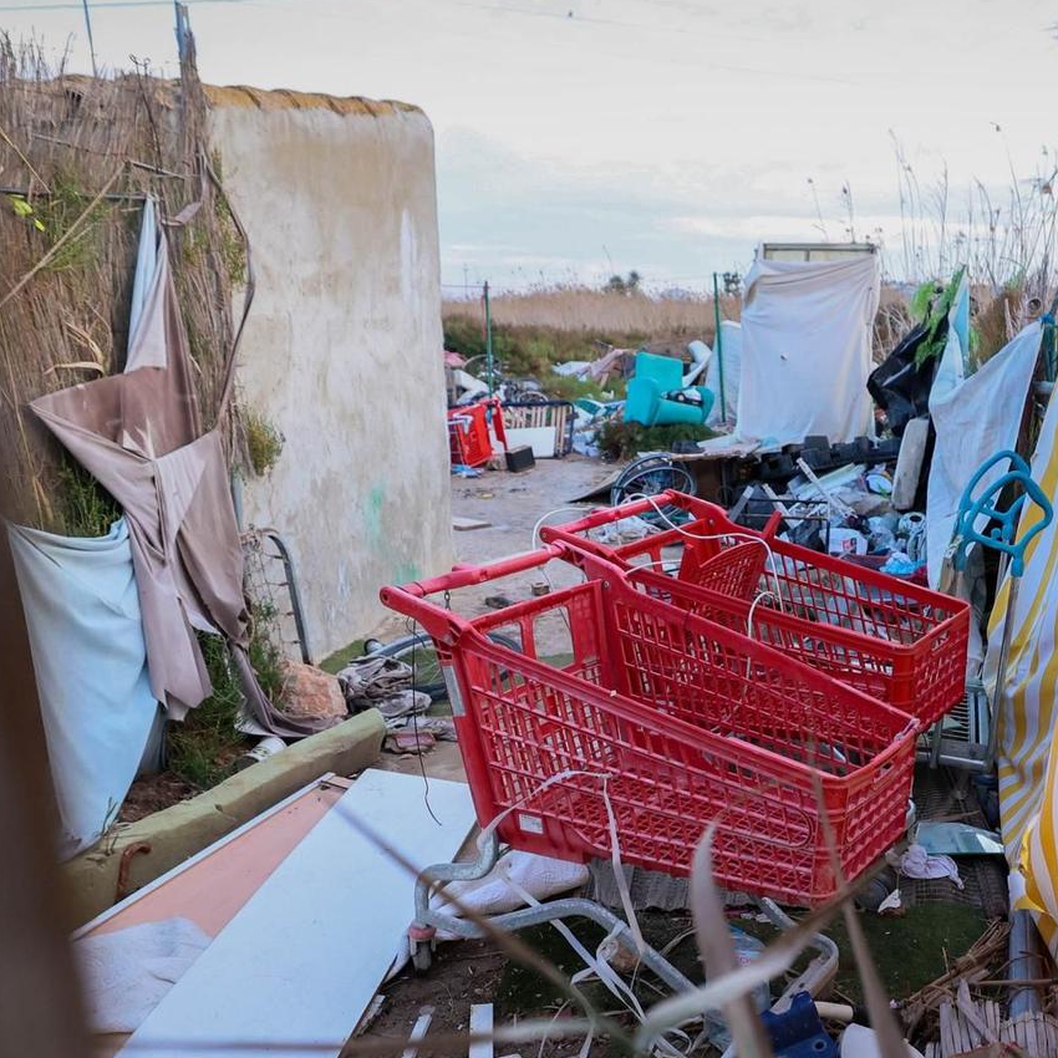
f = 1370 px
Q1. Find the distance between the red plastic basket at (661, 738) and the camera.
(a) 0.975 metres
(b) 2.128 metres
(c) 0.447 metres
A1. b

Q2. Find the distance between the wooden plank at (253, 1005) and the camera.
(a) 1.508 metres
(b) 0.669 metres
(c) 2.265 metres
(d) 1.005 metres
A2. c

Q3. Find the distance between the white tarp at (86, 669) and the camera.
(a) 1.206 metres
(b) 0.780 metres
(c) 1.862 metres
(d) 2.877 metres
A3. d

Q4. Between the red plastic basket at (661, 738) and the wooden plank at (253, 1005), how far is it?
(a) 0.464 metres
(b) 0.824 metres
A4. b

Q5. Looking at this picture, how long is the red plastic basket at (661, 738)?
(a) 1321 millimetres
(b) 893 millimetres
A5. b

